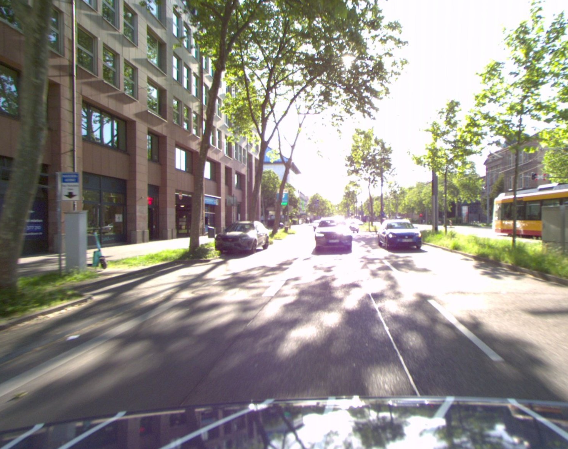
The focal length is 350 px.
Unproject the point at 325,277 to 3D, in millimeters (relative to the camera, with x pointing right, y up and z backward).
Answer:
(1113, -1334, -8706)

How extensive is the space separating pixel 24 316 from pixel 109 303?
5.36 feet

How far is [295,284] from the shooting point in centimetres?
918

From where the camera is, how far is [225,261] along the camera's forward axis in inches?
575

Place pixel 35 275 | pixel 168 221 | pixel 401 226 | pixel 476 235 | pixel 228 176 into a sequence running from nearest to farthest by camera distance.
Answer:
pixel 35 275 < pixel 476 235 < pixel 401 226 < pixel 168 221 < pixel 228 176

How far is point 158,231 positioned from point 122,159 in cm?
602

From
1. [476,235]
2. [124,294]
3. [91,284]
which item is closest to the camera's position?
[124,294]

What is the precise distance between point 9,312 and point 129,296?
7.74 ft

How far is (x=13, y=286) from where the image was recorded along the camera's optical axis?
21.2 ft

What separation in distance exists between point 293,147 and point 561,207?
22431 mm

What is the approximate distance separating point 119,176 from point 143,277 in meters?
12.3

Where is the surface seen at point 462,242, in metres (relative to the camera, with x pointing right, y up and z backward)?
(7.58, -0.78, -13.80)

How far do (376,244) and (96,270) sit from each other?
1190cm

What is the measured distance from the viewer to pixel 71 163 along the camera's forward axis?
17.1 m

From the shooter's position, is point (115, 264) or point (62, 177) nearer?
point (62, 177)

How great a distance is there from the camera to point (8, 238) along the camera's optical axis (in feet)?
21.4

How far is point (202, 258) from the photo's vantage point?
554 inches

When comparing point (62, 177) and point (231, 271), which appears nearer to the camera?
point (62, 177)

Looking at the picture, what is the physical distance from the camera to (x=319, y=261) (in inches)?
524

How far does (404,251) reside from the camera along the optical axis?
1365 cm

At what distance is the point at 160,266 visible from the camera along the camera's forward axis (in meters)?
12.7

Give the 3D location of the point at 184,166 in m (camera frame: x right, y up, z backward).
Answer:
(-7.87, 4.77, -30.20)

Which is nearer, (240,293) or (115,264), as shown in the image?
(240,293)
